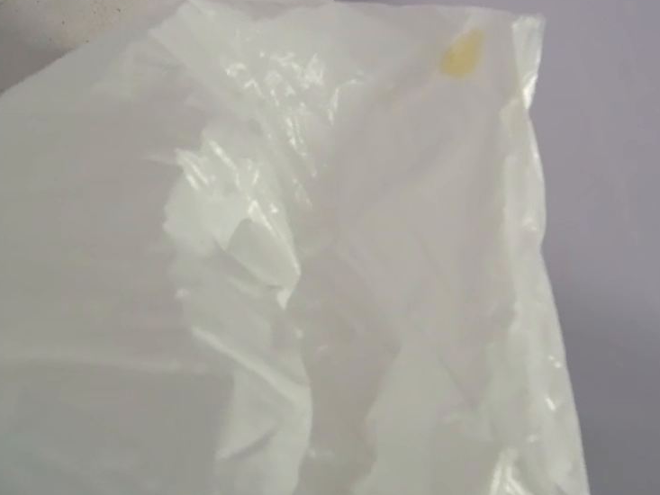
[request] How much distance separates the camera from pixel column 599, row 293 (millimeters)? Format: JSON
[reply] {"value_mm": 633}
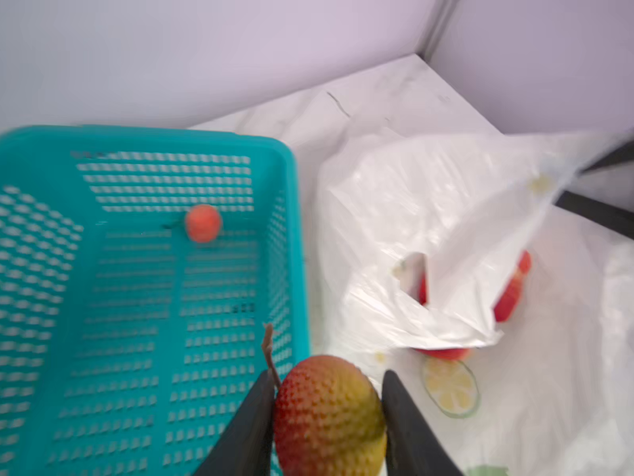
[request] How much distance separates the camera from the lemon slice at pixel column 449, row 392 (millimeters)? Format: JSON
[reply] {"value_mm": 301}
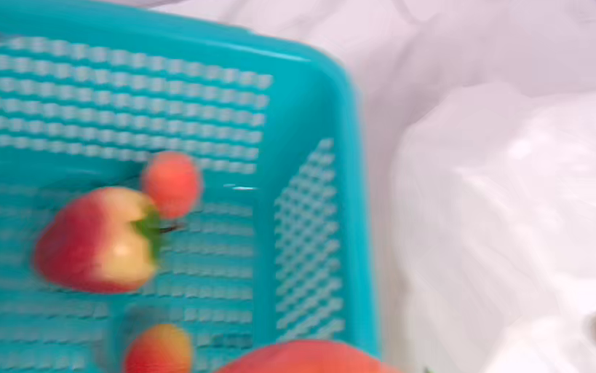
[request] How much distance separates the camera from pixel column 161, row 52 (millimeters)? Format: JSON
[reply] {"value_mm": 298}
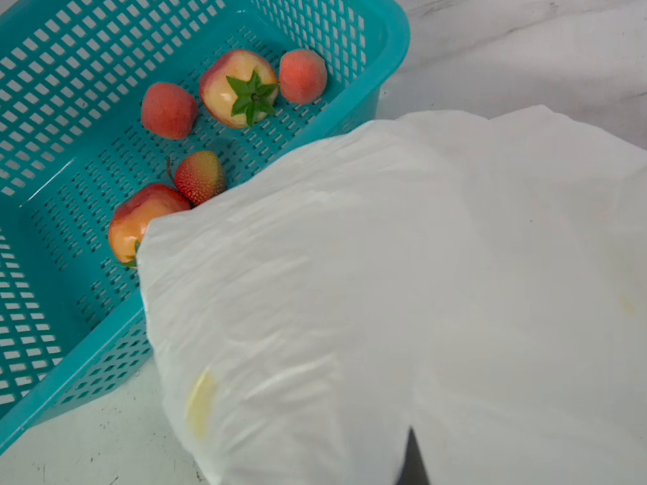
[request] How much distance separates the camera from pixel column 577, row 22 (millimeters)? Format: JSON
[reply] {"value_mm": 315}
